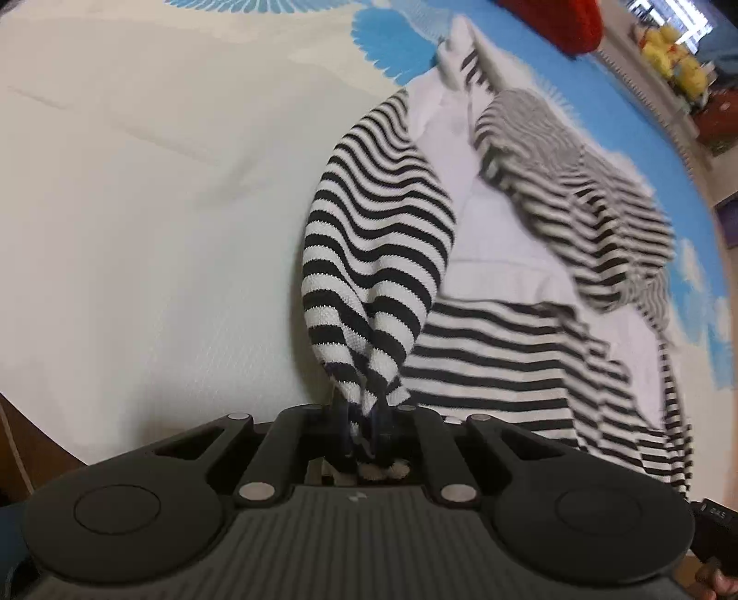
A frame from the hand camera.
How far from the camera would you say the bed sheet near column 151, row 222 is in cm? -> The bed sheet near column 151, row 222 is at a depth of 18.4 centimeters.
How far from the camera would you say point column 268, row 240 is in cm? -> Point column 268, row 240 is at a depth of 20.7 centimeters.
How far from the camera would you say point column 125, row 309 is in cm? -> Point column 125, row 309 is at a depth of 16.7 centimeters.
How far from the camera would you say point column 183, row 406 is in cm? -> Point column 183, row 406 is at a depth of 16.7 centimeters.
How far from the camera would you say point column 300, row 31 is in cm? -> Point column 300, row 31 is at a depth of 27.0 centimeters.
How far from the camera would you say point column 369, row 141 is in cm? -> Point column 369, row 141 is at a depth of 22.4 centimeters.
